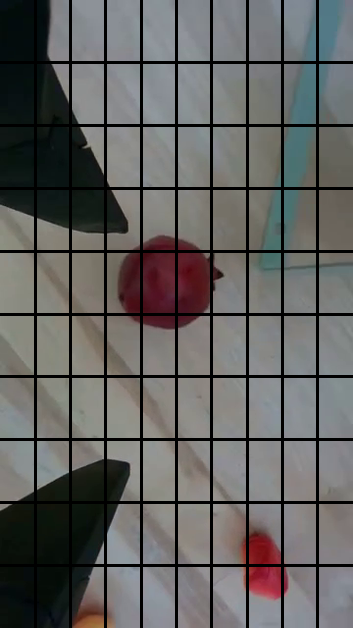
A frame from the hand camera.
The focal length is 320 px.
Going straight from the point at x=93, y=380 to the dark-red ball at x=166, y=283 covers 0.085 meters.
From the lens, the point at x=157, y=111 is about 0.182 meters away.
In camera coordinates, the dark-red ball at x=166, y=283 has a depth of 0.151 meters.
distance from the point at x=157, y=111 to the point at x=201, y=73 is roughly 0.034 meters
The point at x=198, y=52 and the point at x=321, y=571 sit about 0.348 meters from each other.
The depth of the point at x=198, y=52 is 0.180 meters.
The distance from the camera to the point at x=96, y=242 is 0.187 meters.
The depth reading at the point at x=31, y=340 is 0.190 meters.
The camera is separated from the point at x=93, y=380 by 0.196 meters.
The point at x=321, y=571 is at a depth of 0.224 meters.
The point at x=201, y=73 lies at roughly 0.182 meters from the camera.
